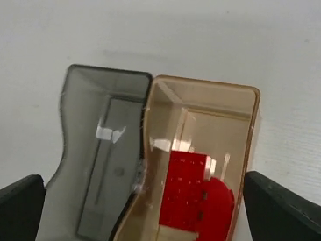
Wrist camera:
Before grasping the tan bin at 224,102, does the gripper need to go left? No.
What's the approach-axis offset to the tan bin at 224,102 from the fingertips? 4.3 in.
